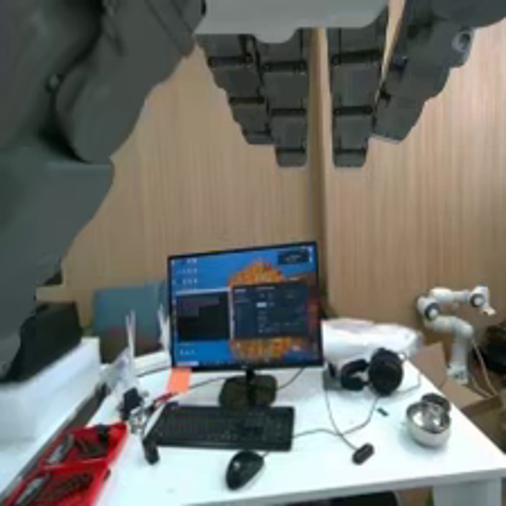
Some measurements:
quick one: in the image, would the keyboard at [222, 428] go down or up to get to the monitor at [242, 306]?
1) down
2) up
2) up

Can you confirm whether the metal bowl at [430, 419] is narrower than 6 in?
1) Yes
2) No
1) Yes

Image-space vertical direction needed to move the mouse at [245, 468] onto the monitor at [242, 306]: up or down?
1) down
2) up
2) up

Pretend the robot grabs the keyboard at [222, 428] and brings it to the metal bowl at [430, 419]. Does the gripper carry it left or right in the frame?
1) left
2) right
2) right

